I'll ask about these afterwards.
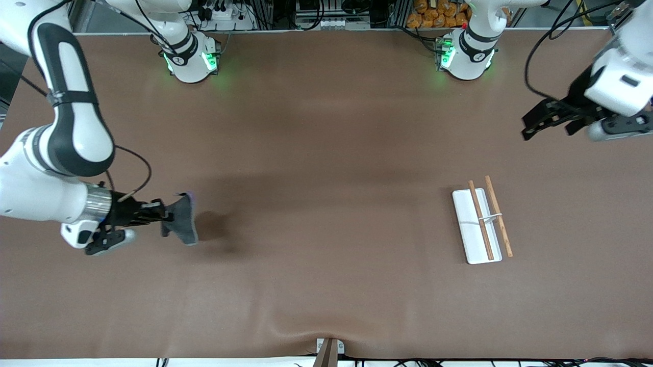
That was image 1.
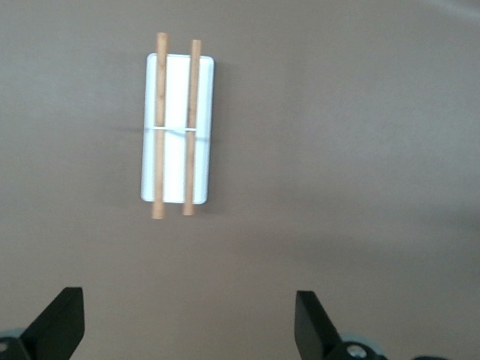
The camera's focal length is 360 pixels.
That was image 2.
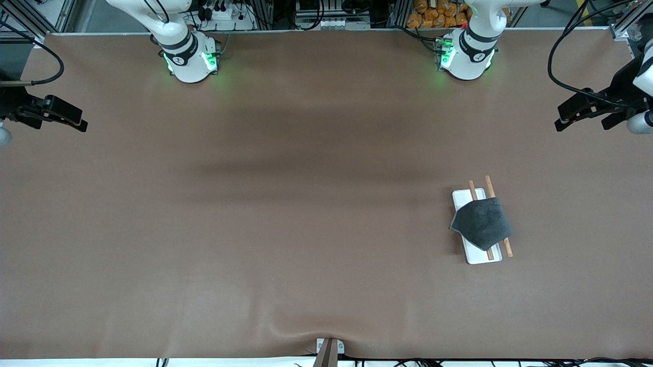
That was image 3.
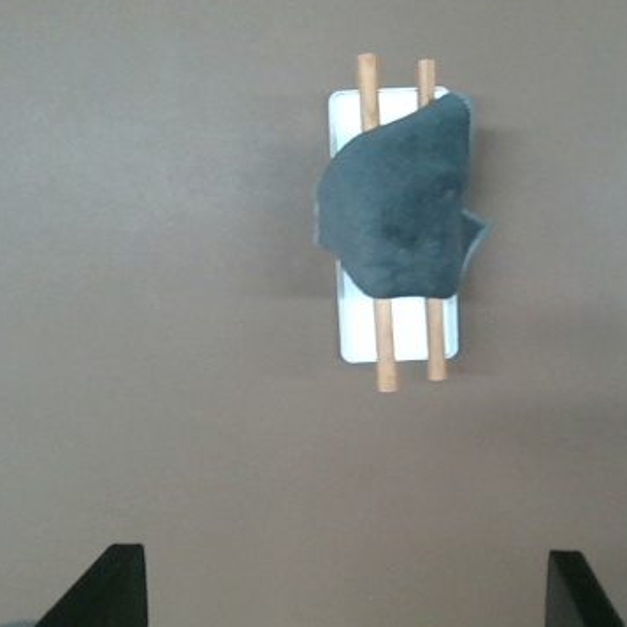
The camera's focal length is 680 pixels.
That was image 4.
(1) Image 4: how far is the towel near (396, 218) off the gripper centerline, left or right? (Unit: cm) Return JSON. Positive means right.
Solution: {"right_cm": 1.3}
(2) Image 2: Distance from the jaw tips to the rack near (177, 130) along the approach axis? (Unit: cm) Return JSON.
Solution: {"result_cm": 33.2}
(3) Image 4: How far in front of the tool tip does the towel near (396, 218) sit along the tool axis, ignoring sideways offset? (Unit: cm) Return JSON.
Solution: {"result_cm": 33.2}
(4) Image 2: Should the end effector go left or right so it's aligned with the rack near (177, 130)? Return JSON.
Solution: {"result": "left"}
